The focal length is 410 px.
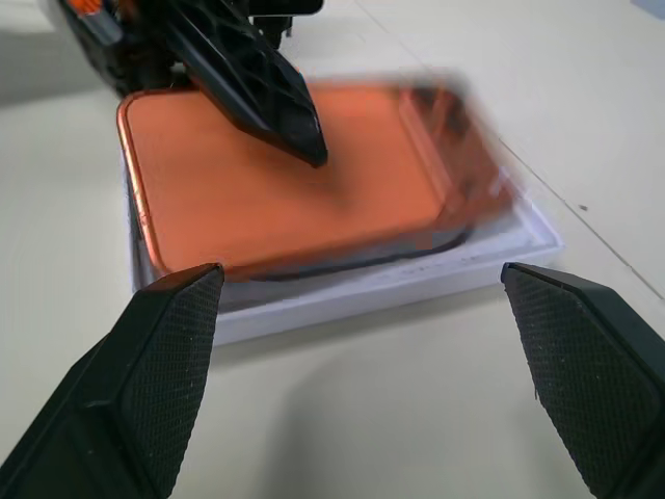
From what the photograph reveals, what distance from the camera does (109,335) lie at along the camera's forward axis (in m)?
0.065

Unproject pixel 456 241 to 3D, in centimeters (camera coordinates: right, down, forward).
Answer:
(6.2, -0.4, 19.5)

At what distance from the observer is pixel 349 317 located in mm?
166

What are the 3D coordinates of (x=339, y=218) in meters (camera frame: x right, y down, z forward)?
(0.004, -0.011, 0.147)

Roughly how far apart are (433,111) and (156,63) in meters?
0.116

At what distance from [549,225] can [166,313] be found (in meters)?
0.203

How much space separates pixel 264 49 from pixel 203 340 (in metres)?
0.095

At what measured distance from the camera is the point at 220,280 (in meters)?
0.100

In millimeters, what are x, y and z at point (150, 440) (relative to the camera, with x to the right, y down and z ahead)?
(-27, 29, 62)

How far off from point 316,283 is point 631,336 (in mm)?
117

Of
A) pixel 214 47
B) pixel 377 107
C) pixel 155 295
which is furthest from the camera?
pixel 377 107

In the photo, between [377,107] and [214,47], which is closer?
[214,47]

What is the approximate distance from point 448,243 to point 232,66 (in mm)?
122

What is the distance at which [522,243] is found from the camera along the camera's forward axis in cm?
20.6

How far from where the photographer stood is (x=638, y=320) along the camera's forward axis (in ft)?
0.220

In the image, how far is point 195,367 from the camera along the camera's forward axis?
8.2 cm

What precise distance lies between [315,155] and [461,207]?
70 mm

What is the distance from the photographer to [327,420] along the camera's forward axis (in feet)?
0.465

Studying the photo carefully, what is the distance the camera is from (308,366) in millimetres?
152

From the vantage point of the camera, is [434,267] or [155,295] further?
[434,267]

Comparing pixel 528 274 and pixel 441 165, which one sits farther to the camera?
pixel 441 165

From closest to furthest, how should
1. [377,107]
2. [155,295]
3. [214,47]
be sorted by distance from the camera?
[155,295], [214,47], [377,107]

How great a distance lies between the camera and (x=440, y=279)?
6.65 inches
